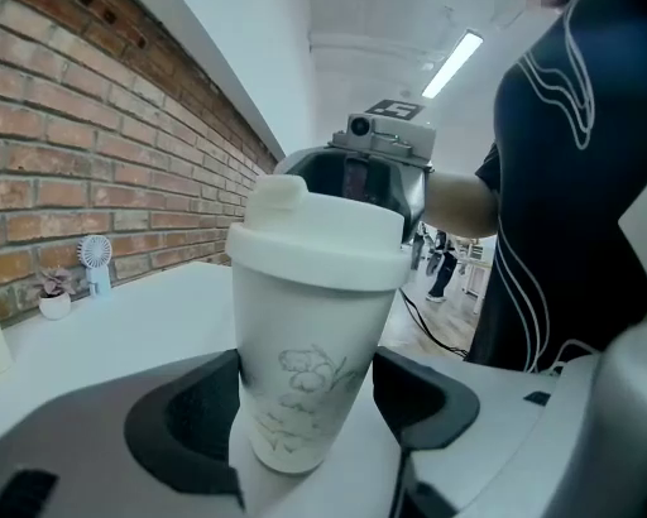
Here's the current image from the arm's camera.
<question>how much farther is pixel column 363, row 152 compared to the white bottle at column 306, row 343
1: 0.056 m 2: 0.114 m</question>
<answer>2</answer>
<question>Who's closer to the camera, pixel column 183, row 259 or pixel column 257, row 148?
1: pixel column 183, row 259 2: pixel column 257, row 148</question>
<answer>1</answer>
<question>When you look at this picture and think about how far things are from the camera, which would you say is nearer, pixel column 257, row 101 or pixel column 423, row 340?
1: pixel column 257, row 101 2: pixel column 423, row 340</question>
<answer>1</answer>
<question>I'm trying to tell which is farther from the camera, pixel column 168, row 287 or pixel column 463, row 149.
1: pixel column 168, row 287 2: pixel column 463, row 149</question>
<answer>2</answer>
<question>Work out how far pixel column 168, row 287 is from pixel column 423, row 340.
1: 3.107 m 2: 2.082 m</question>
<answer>2</answer>
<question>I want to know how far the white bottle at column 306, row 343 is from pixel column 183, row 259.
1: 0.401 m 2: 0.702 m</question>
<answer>2</answer>
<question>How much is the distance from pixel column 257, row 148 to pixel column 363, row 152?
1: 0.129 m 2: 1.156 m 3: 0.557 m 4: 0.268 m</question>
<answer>2</answer>
